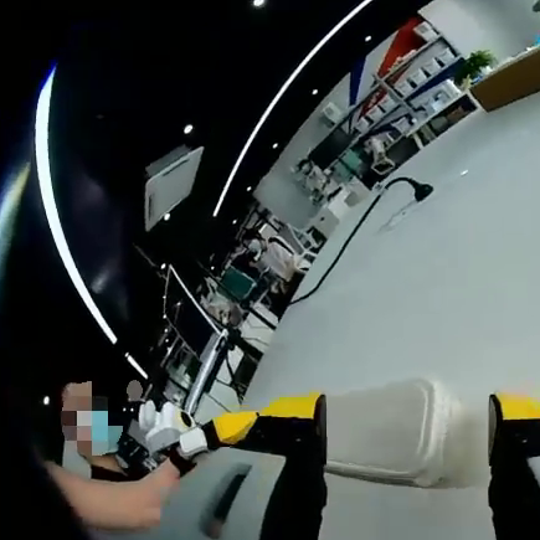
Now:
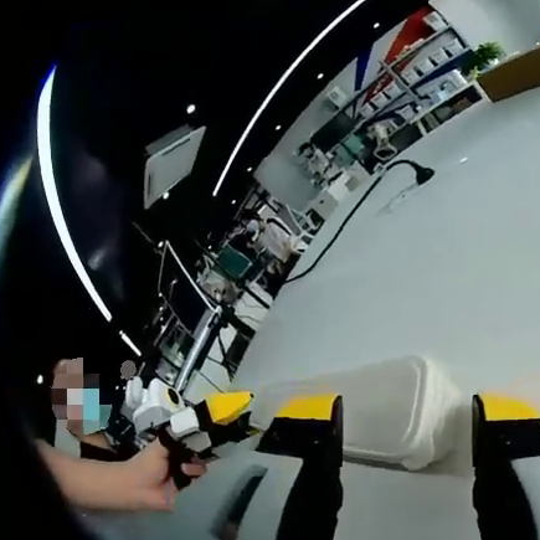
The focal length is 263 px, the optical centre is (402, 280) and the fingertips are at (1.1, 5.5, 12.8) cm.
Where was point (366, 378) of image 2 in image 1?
[378, 397]
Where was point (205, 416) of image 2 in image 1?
[212, 435]
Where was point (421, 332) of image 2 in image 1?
[426, 350]
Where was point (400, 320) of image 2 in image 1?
[406, 339]
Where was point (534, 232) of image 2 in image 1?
[534, 243]
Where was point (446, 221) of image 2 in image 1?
[448, 237]
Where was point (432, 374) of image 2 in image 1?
[440, 396]
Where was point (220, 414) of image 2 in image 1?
[227, 432]
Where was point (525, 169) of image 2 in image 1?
[523, 180]
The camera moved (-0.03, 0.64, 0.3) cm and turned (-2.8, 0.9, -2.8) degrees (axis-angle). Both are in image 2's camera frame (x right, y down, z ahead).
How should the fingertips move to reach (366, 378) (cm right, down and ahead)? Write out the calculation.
Match in image 1: (378, 397)
Lens distortion: small
Without the rotation = (378, 397) rotated by (2.8, -0.9, 2.8) degrees = (369, 381)
Disparity in x = 369 − 366 = 3 px, too small to triangulate
Depth ≈ 13.7 cm
Right of the camera ≈ -1.9 cm
Down from the camera ≈ 5.4 cm
Offset = (right, down, depth) − fingertips = (-1.9, 5.4, 13.7) − (1.1, 5.5, 12.8) = (-3.0, -0.1, 0.9) cm
If I closed now, would that point be between the fingertips? maybe
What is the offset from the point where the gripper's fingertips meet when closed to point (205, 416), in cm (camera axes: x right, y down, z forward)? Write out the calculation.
Match in image 1: (212, 435)
Lens distortion: too large to triangulate
Depth ≈ 16.1 cm
Right of the camera ≈ -17.5 cm
Down from the camera ≈ 12.2 cm
Offset = (right, down, depth) − fingertips = (-17.5, 12.2, 16.1) − (1.1, 5.5, 12.8) = (-18.6, 6.7, 3.3) cm
If I closed now, would that point be between the fingertips? no
